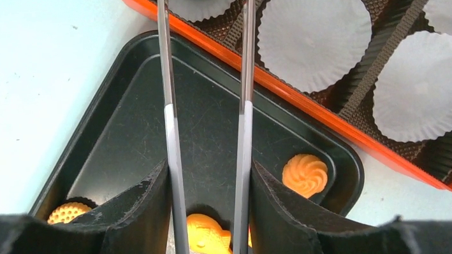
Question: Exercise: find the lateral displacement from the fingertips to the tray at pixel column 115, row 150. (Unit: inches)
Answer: left by 3.5 in

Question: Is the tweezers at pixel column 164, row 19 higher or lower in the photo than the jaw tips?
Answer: higher

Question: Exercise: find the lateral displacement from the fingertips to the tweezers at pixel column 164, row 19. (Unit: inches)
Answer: left by 0.9 in

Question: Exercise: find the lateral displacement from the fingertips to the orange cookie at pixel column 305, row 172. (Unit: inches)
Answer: right by 3.4 in

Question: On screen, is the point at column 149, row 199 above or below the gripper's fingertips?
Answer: below

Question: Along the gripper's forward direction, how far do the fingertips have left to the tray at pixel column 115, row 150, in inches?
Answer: 2.7 in

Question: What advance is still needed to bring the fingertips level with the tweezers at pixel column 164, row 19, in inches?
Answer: 2.3 in

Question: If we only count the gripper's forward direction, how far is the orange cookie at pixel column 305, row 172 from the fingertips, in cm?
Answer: 4.8 cm

